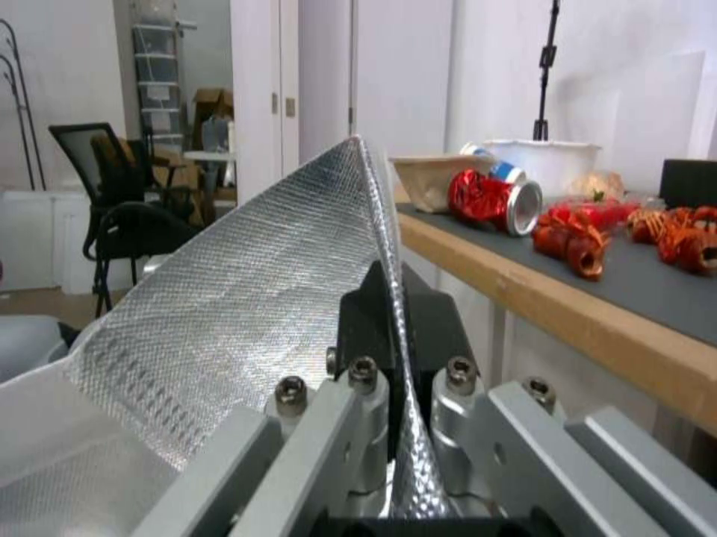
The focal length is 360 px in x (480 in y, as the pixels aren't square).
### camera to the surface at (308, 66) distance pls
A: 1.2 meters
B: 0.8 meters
A: 1.2 meters

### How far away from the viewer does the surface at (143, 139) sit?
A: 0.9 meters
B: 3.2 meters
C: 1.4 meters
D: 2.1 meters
B: 3.2 meters

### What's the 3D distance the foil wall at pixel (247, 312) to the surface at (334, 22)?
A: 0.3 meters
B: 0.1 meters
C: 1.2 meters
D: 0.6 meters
C: 1.2 meters

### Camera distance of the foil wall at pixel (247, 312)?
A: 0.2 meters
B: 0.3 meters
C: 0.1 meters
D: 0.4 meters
A: 0.2 meters

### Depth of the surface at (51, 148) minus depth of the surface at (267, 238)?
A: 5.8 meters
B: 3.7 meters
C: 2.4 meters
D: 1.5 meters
C: 2.4 meters

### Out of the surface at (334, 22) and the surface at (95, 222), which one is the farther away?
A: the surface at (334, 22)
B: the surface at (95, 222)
B: the surface at (95, 222)

